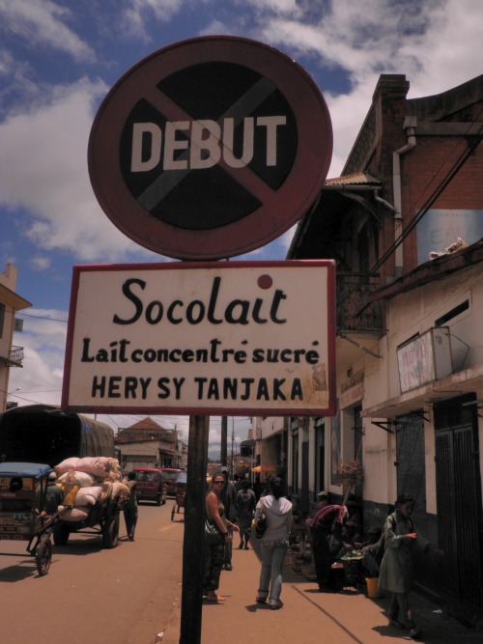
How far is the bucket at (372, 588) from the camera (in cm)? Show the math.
Edge pixels: (372, 577), (373, 599)
Real size ≈ 33.6 cm
Size in the image = √((373 - 372)² + (599 - 577)²) = 22 px
Focal length ≈ 650 px
Depth = focal length × real size / size in the image = 650 × 33.6 / 22 = 992.7 cm
